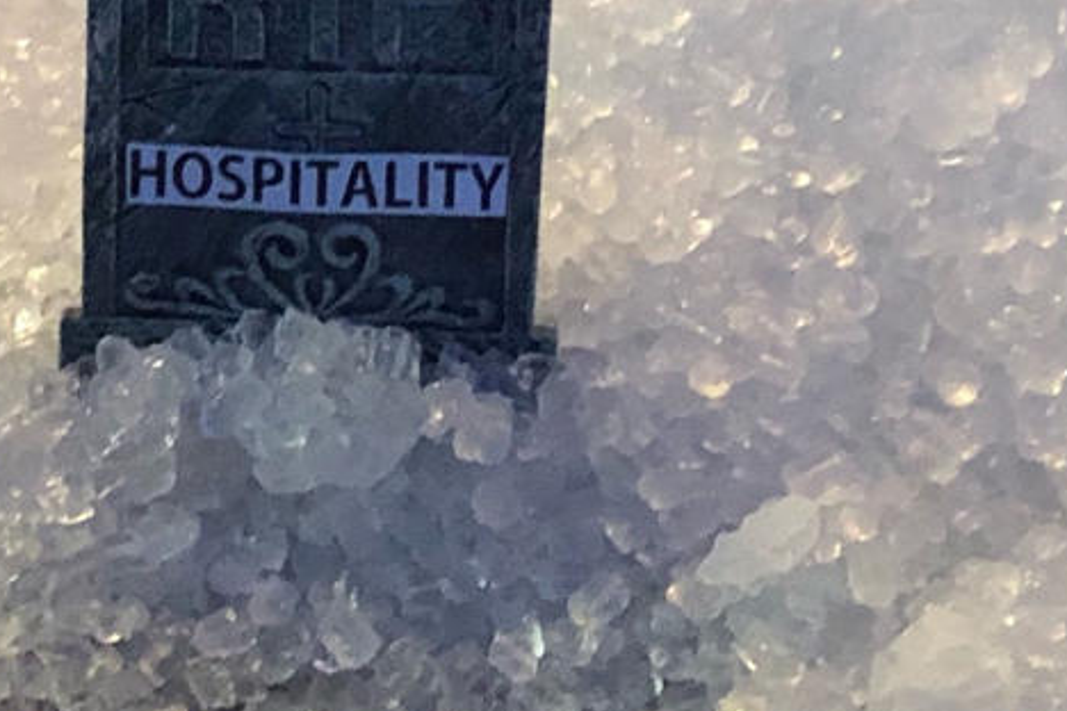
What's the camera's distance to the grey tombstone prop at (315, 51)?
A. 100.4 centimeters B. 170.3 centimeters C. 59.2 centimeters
B. 170.3 centimeters
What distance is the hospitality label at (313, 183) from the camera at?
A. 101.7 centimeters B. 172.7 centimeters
B. 172.7 centimeters
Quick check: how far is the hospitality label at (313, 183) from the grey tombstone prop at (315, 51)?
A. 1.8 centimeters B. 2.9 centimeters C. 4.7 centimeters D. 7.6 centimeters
D. 7.6 centimeters
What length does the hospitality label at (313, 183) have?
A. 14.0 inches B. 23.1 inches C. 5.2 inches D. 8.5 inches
D. 8.5 inches
